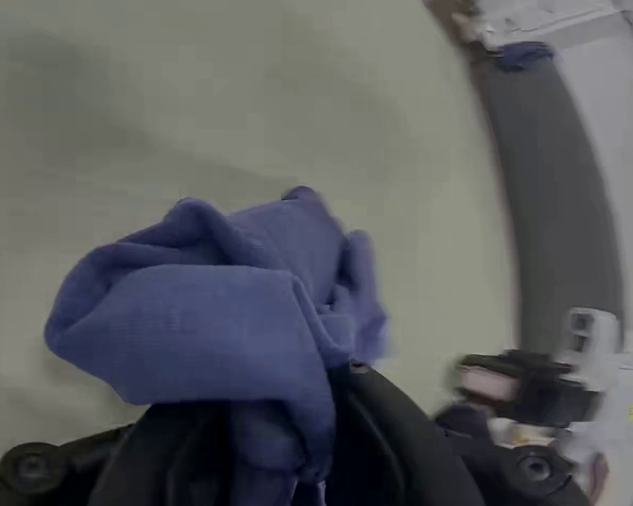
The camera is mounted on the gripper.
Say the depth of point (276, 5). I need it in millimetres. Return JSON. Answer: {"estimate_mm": 281}
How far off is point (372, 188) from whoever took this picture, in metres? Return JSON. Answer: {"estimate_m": 0.373}
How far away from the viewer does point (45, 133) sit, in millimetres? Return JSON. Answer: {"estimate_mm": 123}
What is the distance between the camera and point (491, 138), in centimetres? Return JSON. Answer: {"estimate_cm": 127.0}
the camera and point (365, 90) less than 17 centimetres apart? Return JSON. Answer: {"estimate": false}
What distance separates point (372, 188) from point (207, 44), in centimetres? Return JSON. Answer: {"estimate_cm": 25.3}
